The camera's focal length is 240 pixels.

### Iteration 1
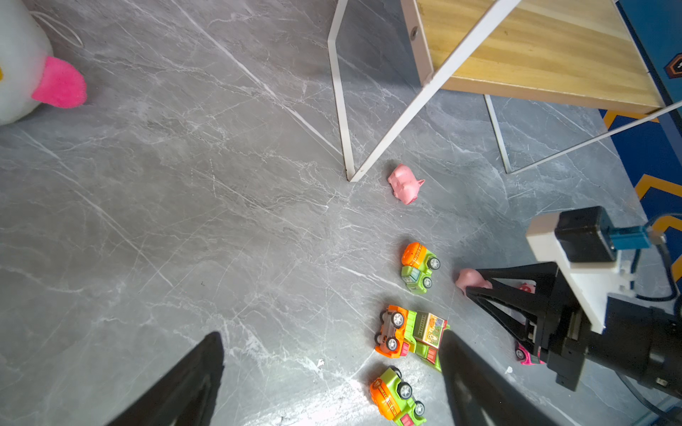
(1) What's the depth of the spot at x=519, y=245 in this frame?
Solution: 361 millimeters
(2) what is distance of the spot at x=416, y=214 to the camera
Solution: 319 millimeters
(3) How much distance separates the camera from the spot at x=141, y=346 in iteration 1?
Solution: 202 millimeters

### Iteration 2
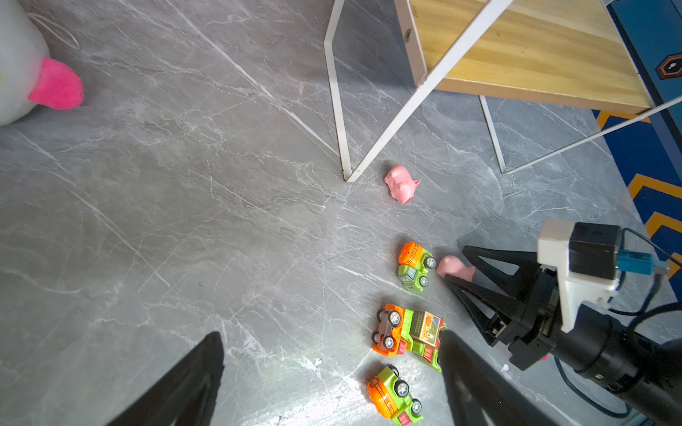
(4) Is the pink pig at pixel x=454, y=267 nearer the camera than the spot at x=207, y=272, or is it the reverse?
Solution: The spot at x=207, y=272
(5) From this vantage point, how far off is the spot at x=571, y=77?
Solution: 212 millimeters
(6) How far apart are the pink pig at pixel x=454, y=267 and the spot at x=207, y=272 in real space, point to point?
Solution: 280 millimeters
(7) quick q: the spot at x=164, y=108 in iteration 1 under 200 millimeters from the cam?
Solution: No
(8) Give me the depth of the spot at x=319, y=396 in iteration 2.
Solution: 234 millimeters
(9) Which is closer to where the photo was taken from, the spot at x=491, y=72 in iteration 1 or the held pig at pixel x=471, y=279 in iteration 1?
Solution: The spot at x=491, y=72 in iteration 1
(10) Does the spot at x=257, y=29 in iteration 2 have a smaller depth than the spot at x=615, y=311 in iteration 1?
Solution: No
